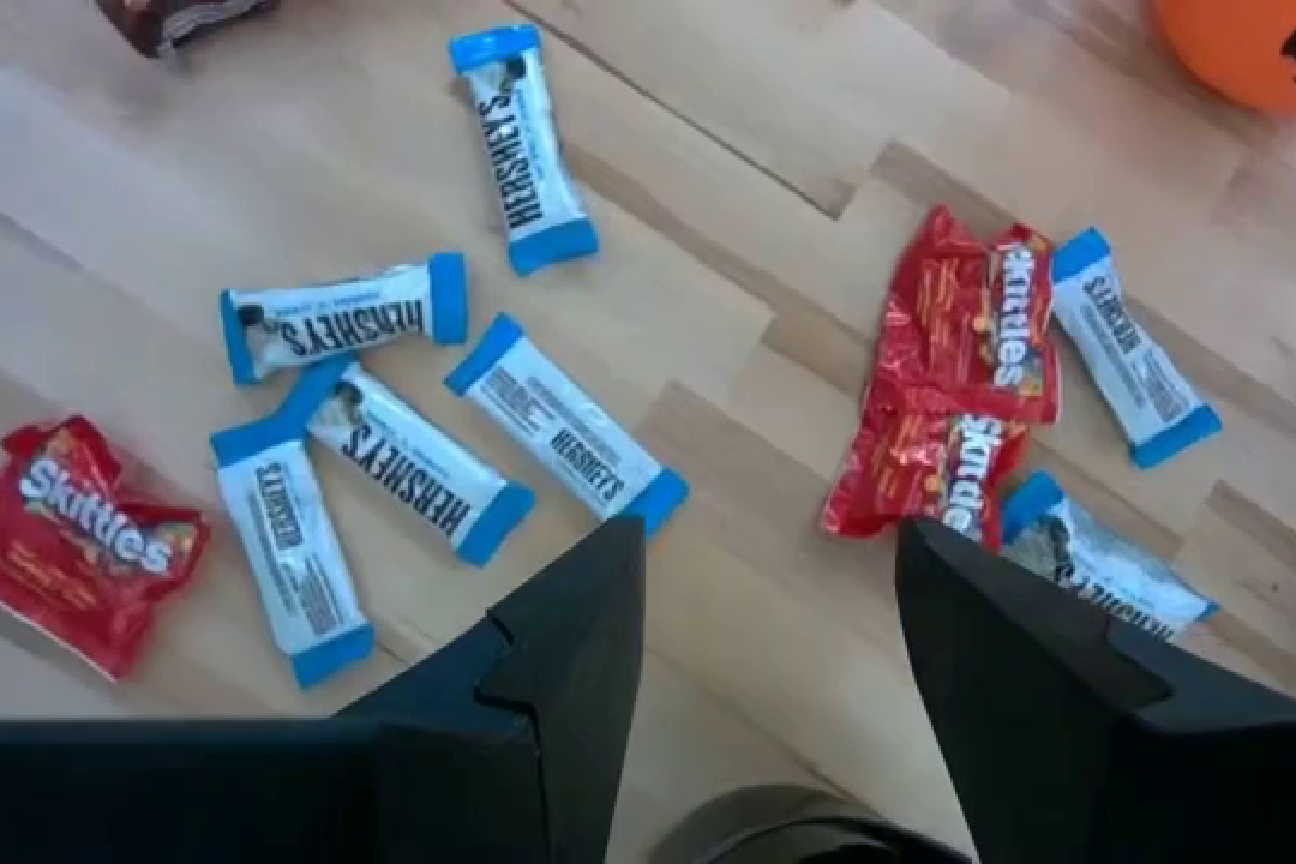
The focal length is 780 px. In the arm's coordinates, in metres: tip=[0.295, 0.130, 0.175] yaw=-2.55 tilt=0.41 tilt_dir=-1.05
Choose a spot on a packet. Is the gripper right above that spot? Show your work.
Packet: pixel (75, 550)
Where the gripper would land: (733, 501)
Offset right in the picture: about -0.227 m
Offset up in the picture: about -0.016 m
Picture right, in the arm's axes = (cos(yaw), sin(yaw)) = (cos(-2.55), sin(-2.55)) = (-0.830, -0.558)
Picture up, in the arm's axes = (-sin(yaw), cos(yaw)) = (0.558, -0.830)
Move = offset right * picture right + offset up * picture up = -0.227 * (-0.830, -0.558) + (-0.016) * (0.558, -0.830) = (0.179, 0.140) m
New position = tip + move = (0.295, 0.130) + (0.179, 0.140) = (0.474, 0.270) m
Length of the move = sqrt(0.179^2 + 0.140^2) = 0.227 m
Lined up (within 0.02 m)? 0.227 >= 0.02, so no
